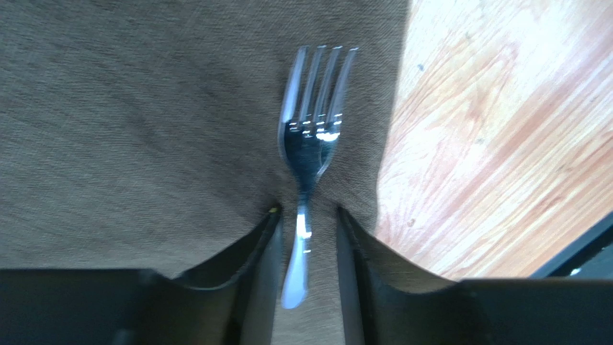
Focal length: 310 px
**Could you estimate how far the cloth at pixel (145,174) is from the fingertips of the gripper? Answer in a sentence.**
From the end effector fingertips to the cloth at pixel (145,174) it is 2.9 in.

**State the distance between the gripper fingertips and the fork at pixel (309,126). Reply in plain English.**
Straight-line range from the fingertips to the fork at pixel (309,126): 1.8 in.

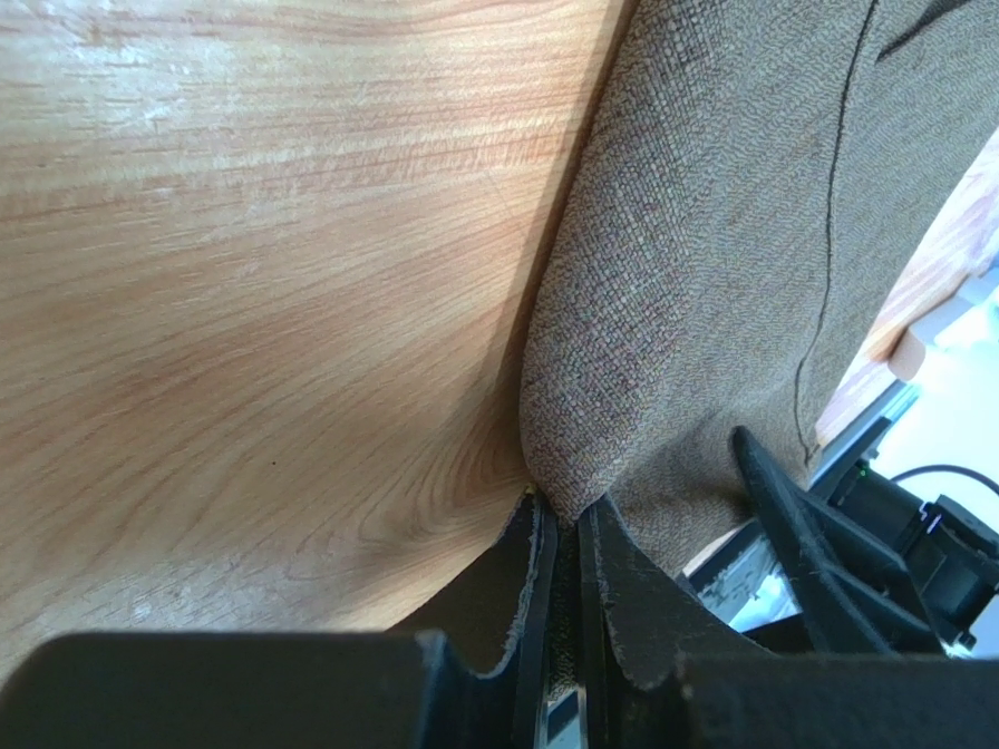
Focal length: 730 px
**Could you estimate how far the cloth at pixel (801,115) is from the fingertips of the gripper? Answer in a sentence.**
From the end effector fingertips to the cloth at pixel (801,115) it is 3.8 in.

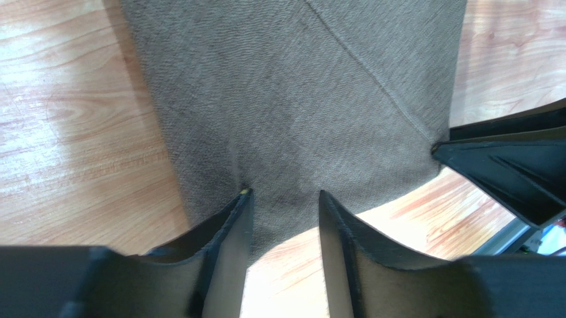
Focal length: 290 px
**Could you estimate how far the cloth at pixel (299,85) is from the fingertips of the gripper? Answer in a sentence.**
From the end effector fingertips to the cloth at pixel (299,85) it is 2.4 in.

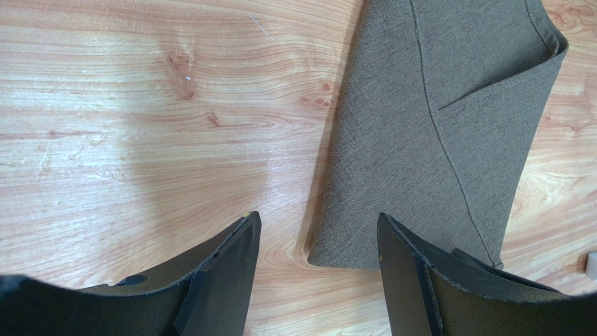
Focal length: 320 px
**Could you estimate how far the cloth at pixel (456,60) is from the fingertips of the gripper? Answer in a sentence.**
From the end effector fingertips to the cloth at pixel (456,60) it is 8.1 in.

